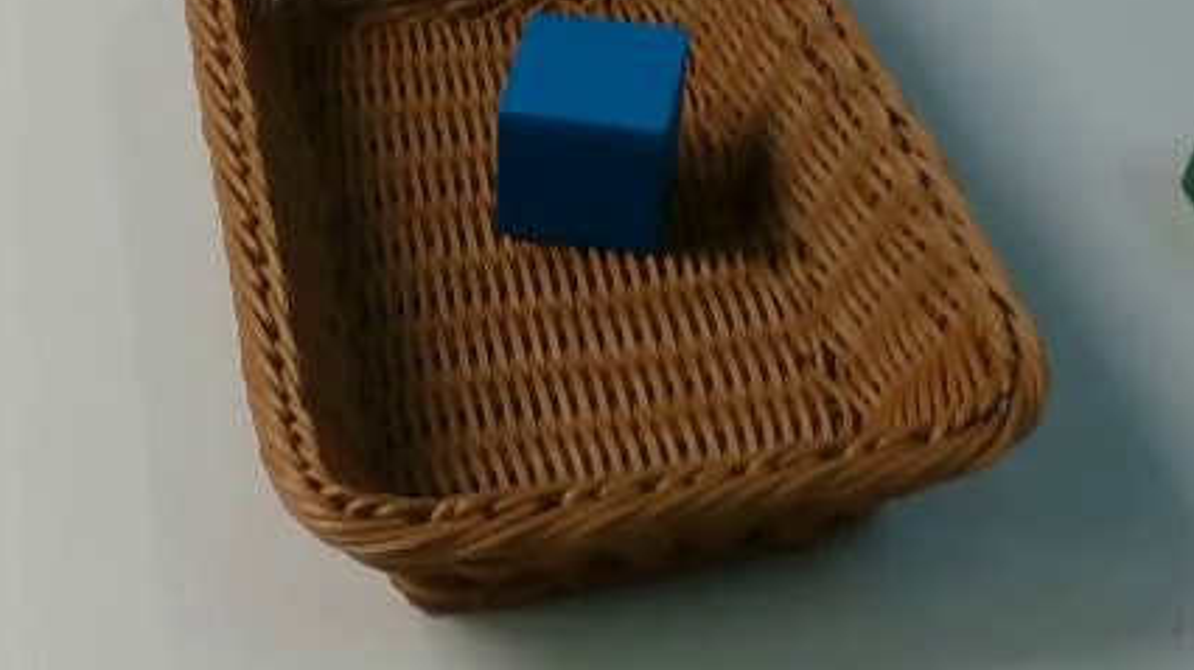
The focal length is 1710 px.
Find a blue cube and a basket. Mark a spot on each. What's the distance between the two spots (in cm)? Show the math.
Blue cube: at (595, 124), depth ≈ 50.0 cm
Basket: at (901, 225), depth ≈ 48.2 cm
Difference across the image ≈ 8.9 cm
Depth difference = 50.0 − 48.2 = 1.8 cm
Distance = √(difference across the image² + depth difference²) = √(8.9² + 1.8²) = 9.1 cm
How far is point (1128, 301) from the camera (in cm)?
53.9
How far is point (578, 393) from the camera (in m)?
0.503
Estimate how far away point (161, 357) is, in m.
0.526
